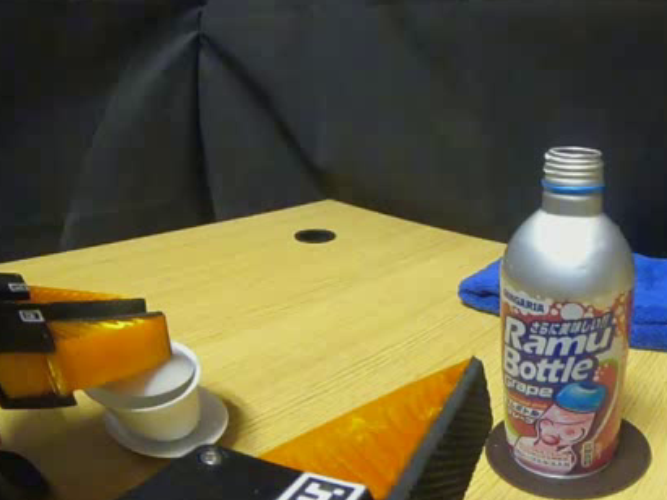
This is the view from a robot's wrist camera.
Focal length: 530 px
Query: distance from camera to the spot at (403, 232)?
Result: Along the camera's viewing axis, the spot at (403, 232) is 62.0cm out.
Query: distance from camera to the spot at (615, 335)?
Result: Along the camera's viewing axis, the spot at (615, 335) is 18.9cm out.
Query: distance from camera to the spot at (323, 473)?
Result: Along the camera's viewing axis, the spot at (323, 473) is 10.8cm out.
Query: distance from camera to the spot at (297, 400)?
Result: Along the camera's viewing axis, the spot at (297, 400) is 34.3cm out.
